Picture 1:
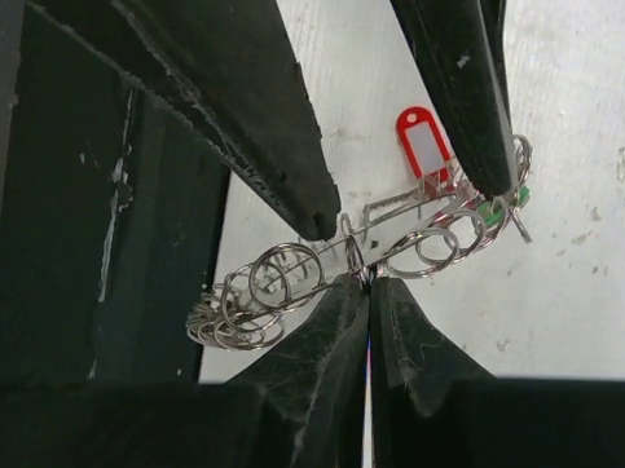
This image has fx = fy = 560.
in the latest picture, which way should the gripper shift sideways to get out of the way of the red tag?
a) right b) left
b) left
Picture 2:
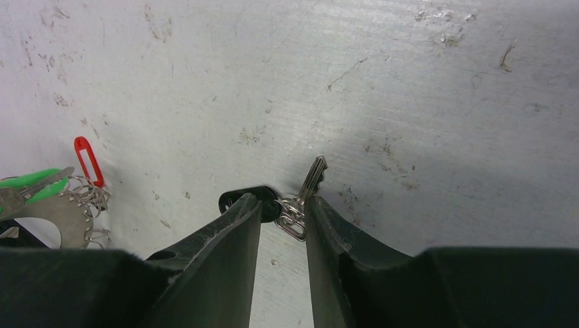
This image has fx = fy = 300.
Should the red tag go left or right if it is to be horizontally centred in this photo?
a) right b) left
a) right
